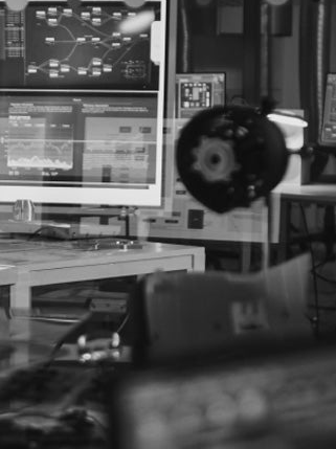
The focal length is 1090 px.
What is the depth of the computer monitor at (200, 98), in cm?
526.2
